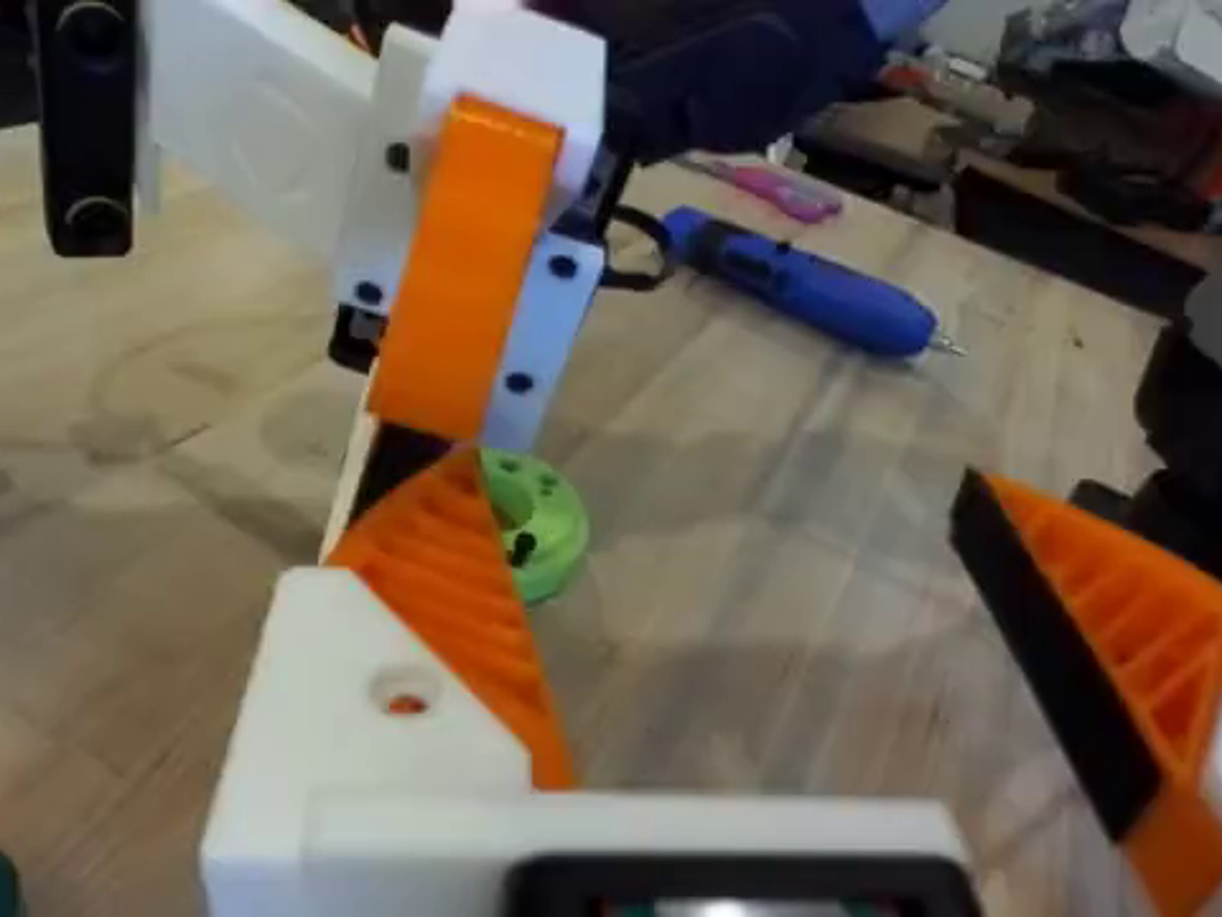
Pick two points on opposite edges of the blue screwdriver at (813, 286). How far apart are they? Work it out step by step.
Physical span: about 4.3 cm
Edges: (800, 319), (824, 260)
Apparent span = sqrt((824 - 800)^2 + (319 - 260)^2) = 64 px
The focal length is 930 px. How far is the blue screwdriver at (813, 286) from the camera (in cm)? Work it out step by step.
Depth = focal length * physical span / apparent span = 930 * 4.3 / 64 = 62.5 cm
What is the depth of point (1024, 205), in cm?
166.5
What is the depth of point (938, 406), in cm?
60.6
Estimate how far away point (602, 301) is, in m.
0.616
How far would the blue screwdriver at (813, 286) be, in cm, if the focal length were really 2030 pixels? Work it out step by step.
Depth = focal length * physical span / apparent span = 2030 * 4.3 / 64 = 136.4 cm
